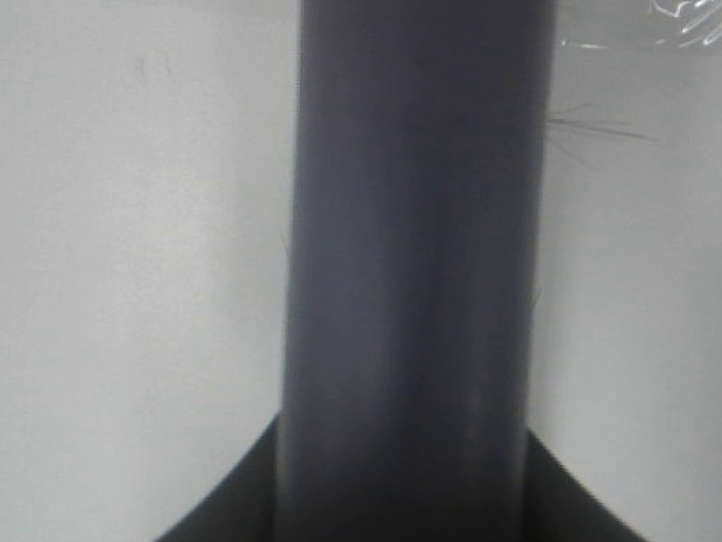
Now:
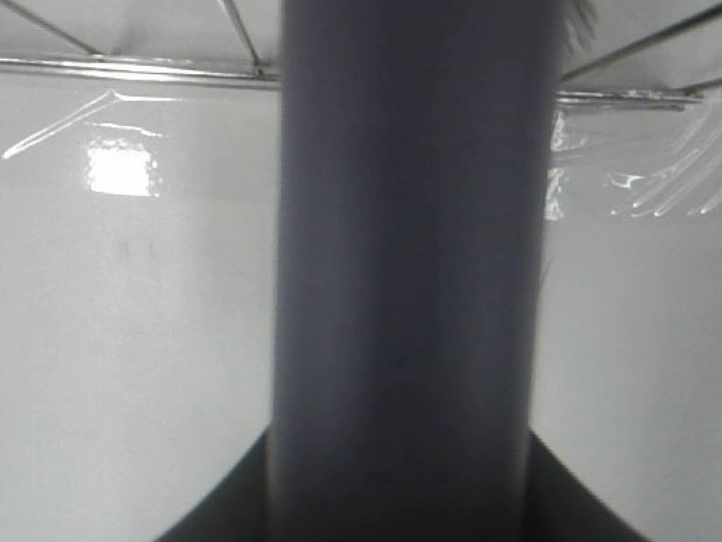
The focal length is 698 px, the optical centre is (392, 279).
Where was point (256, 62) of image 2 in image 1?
out of view
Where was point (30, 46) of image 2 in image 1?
out of view
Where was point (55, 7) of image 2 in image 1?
out of view
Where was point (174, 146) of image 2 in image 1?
out of view
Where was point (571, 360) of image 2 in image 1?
[608, 205]
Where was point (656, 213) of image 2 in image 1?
[708, 40]
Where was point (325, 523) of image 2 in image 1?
moved
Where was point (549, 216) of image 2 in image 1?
[588, 42]
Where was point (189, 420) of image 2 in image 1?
[205, 256]
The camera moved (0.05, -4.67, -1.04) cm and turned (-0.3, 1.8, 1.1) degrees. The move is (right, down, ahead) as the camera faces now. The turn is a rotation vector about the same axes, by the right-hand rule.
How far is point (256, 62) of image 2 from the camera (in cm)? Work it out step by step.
Same point in image 1: out of view, so can't triangulate
Estimated depth ≈ 18.2 cm
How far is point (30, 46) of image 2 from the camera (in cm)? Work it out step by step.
Same point in image 1: out of view, so can't triangulate
Estimated depth ≈ 17.7 cm
